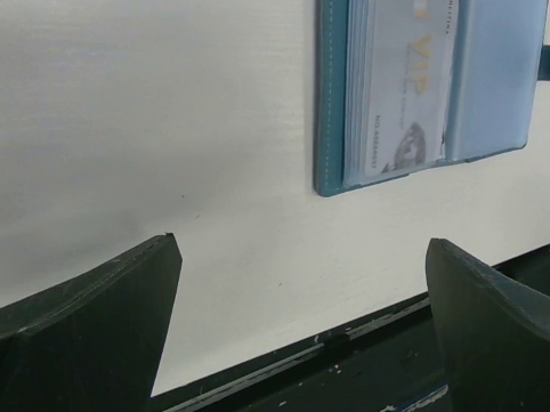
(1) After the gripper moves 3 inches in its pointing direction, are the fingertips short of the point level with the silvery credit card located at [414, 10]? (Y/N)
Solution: Y.
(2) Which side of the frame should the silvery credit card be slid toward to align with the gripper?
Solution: Left.
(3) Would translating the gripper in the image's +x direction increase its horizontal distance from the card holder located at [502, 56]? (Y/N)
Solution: N.
